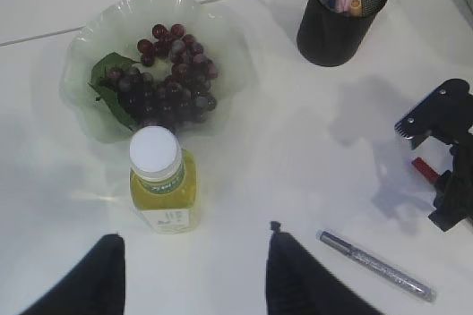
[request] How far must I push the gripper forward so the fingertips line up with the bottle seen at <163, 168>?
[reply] 200 mm
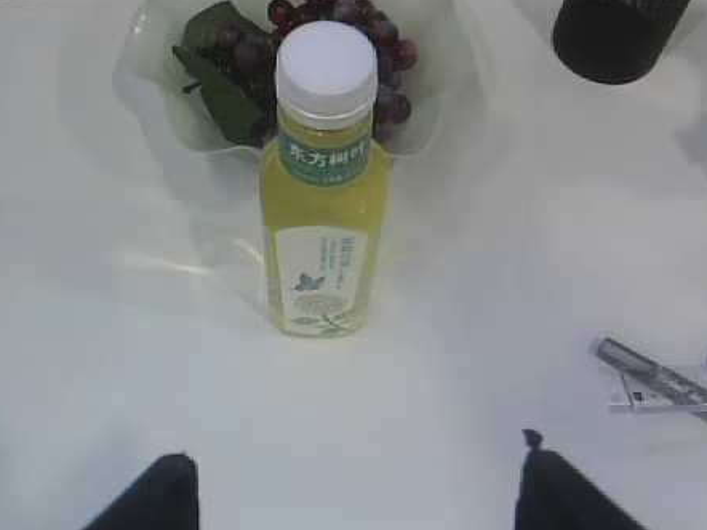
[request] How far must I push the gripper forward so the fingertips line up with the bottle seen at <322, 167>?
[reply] 230 mm
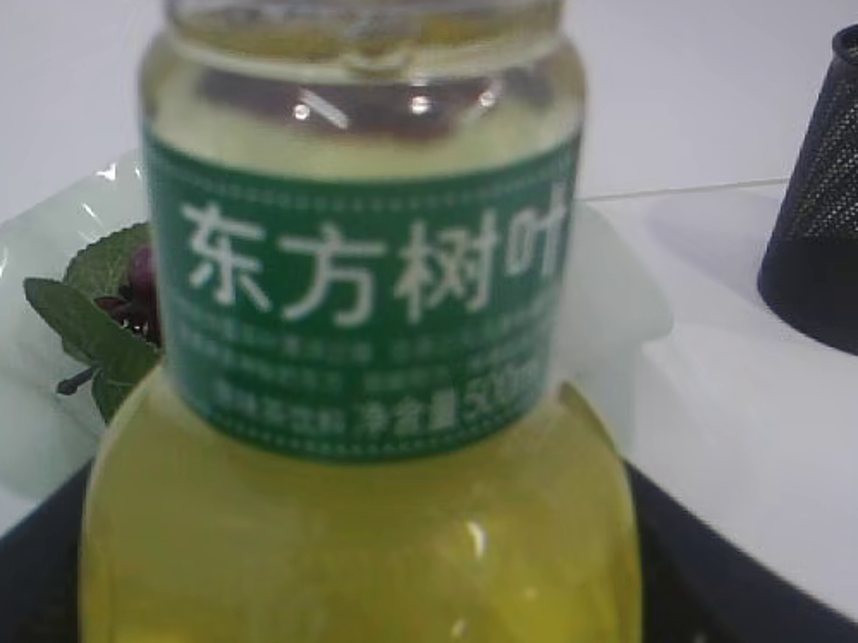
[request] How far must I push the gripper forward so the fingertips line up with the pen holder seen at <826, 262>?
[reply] 198 mm
